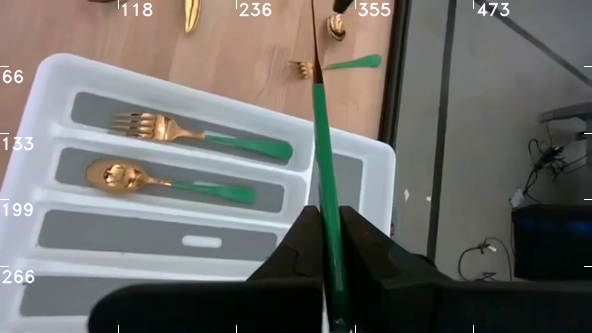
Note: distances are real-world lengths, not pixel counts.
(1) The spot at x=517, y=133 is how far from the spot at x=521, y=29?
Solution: 2.8 feet
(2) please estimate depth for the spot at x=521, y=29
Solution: 7.6 feet
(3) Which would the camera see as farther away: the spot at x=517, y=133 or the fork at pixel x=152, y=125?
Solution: The spot at x=517, y=133
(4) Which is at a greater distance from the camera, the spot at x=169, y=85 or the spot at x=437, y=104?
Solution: The spot at x=437, y=104
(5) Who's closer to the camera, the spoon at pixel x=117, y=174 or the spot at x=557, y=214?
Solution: The spoon at pixel x=117, y=174
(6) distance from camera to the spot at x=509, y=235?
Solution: 6.6 feet
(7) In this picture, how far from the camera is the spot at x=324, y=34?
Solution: 1.4 feet
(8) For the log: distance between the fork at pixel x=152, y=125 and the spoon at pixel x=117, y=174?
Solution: 0.2 feet
